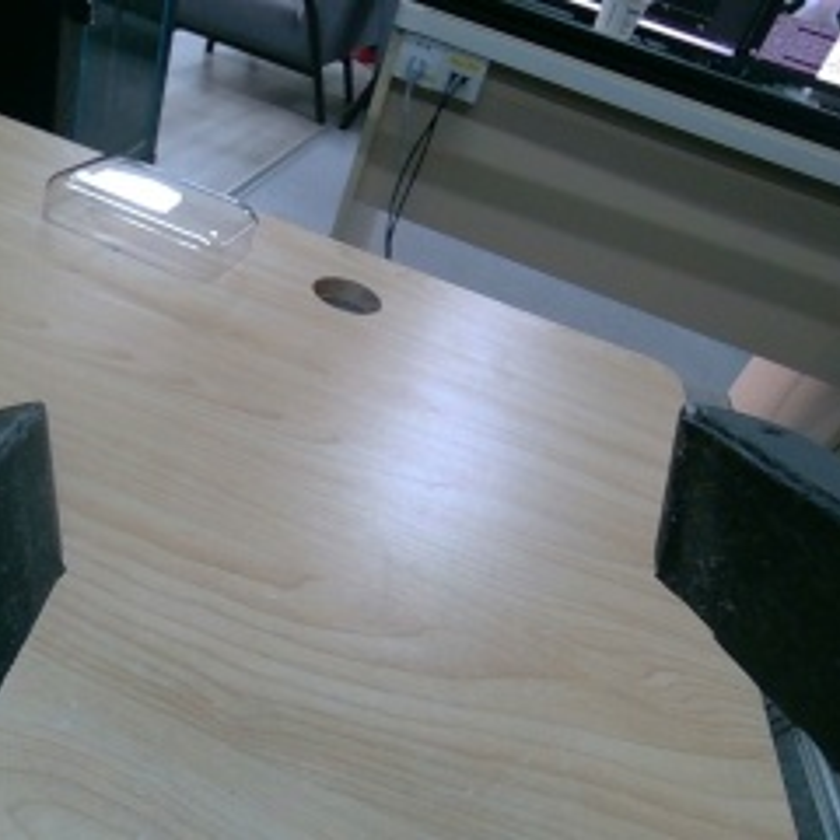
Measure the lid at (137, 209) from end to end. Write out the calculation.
Physical size ≈ 13.3 cm
Edges: (53, 178), (246, 251)
Size in pixels = √((246 − 53)² + (251 − 178)²) = 206 px
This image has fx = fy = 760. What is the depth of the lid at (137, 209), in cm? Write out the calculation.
Distance from the camera = focal length × physical size ÷ size in pixels = 760 × 13.3 ÷ 206 = 49.1 cm
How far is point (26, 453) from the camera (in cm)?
8.5
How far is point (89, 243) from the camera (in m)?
0.494
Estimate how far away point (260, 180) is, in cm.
238.8
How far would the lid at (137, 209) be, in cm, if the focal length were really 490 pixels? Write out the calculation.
Distance from the camera = focal length × physical size ÷ size in pixels = 490 × 13.3 ÷ 206 = 31.6 cm
